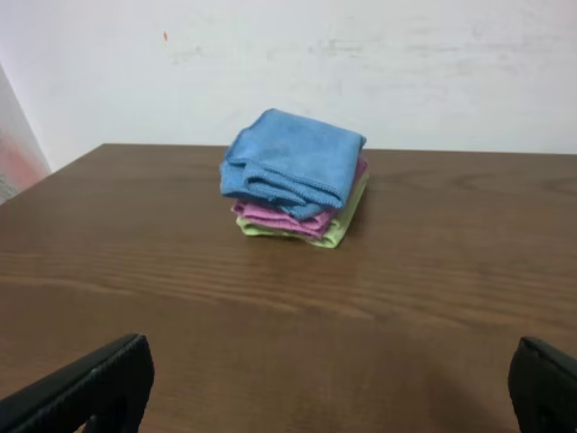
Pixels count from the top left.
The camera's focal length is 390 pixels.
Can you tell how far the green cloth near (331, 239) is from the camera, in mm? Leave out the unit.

401

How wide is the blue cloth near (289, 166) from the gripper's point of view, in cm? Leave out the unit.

13

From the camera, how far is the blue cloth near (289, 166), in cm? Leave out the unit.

38

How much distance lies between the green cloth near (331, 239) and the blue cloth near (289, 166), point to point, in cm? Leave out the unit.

9

